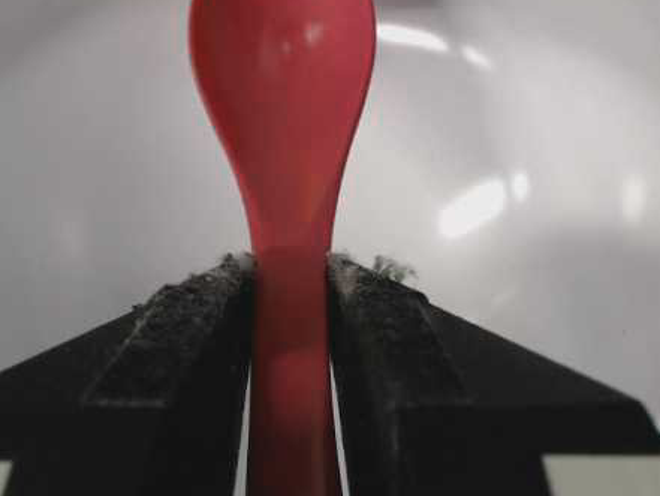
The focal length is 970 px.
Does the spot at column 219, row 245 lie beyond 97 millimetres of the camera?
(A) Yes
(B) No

A

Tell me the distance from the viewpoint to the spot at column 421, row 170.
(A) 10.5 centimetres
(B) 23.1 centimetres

B

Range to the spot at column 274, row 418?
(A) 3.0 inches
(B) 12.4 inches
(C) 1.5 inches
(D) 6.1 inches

D

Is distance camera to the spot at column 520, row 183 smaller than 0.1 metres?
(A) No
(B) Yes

A

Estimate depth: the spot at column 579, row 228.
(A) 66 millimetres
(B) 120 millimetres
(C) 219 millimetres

C

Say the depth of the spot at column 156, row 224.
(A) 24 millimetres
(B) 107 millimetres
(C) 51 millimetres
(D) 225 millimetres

D

